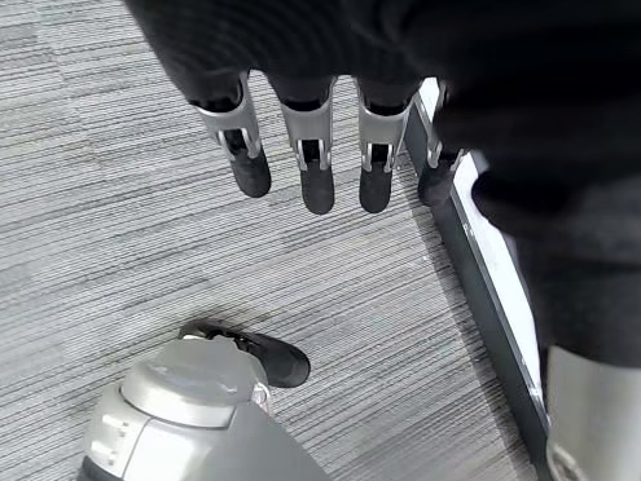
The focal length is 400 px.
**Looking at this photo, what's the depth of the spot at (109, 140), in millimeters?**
That's 580 mm.

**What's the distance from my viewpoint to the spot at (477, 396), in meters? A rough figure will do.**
Its depth is about 0.62 m.

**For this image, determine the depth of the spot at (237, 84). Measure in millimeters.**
Its depth is about 119 mm.

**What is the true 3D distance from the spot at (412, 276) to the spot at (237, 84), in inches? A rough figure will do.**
Roughly 22 in in a straight line.

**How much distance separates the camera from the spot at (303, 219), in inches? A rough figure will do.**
I'd estimate 24 in.

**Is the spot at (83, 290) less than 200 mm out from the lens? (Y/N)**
N

